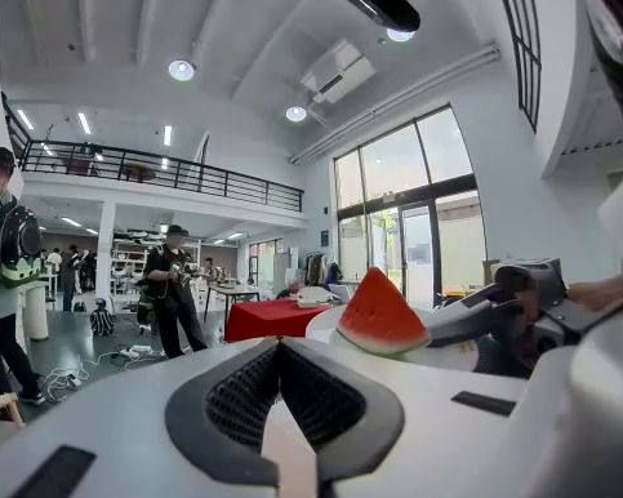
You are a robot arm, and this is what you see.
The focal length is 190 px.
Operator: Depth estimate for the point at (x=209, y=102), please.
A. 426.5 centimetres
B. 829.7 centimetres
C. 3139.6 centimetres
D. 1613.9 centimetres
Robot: A.
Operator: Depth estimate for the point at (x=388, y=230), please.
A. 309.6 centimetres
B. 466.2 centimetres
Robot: B.
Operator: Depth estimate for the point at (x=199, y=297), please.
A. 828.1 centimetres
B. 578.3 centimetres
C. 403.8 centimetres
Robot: C.
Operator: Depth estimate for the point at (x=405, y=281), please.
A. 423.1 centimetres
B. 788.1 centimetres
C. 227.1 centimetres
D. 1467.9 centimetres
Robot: A.
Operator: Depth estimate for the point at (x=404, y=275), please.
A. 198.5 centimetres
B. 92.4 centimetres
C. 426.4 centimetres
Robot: C.
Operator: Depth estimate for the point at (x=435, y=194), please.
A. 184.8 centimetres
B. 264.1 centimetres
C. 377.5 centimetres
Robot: C.
